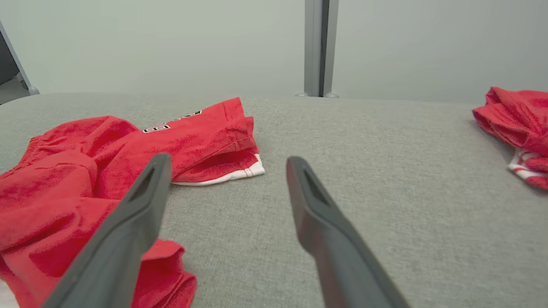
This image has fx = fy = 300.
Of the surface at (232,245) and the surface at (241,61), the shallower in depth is the surface at (232,245).
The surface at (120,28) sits twenty-nine inches from the camera.
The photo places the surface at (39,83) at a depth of thirty-six inches.
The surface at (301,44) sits twenty-six inches from the camera.
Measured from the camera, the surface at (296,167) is four inches away.
